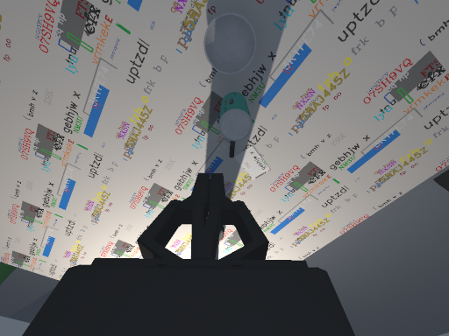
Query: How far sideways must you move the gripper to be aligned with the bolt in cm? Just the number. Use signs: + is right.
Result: 2.9
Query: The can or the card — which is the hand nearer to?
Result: can
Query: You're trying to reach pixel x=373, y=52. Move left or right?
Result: right
